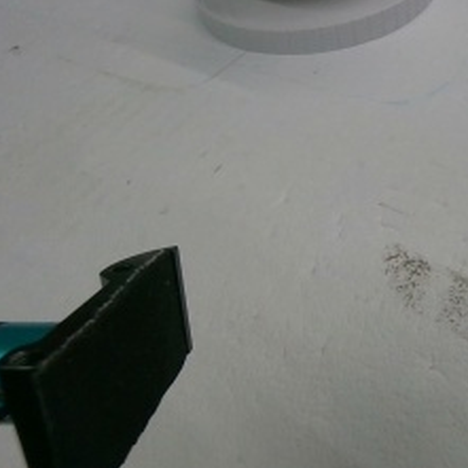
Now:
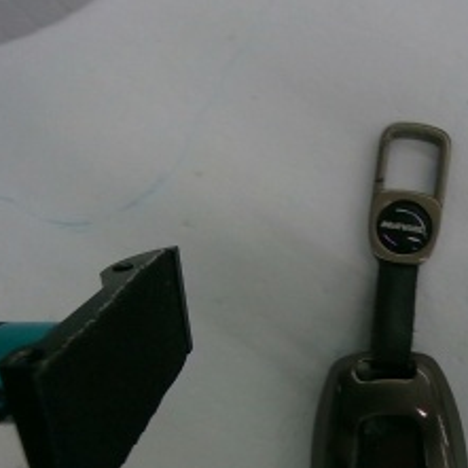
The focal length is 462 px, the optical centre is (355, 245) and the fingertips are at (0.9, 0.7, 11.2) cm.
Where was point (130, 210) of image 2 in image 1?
[432, 96]
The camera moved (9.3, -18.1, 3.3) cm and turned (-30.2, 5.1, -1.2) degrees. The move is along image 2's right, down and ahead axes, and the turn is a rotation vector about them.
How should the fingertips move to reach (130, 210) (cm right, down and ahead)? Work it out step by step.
Match in image 1: (432, 96)
Lens distortion: small
Without the rotation = (432, 96) rotated by (30.2, -5.1, 1.2) degrees = (420, -261)
Shift in y = -261 - 210 = -471 px
Pixels from centre = -261 - 245 = -506 px
Depth = (focal length * move down - pixels from centre * move ahead) / shift = (462 * (-18.1) - (-506) * 3.3) / (-471) = (-8362.2 - (-1669.8)) / (-471) = -6692.4 / (-471) = 14.2 cm
Right of the camera = (x - centre x) * depth / focal length = (130 - 355) * 14.2 / 462 = -6.9 cm
Down from the camera = (y - centre y) * depth / focal length = (210 - 245) * 14.2 / 462 = -1.1 cm
From the fingertips = (right, down, depth) - fingertips = (-6.9, -1.1, 14.2) - (0.9, 0.7, 11.2) = (-7.8, -1.8, 3.0) cm
Between the fingers? no
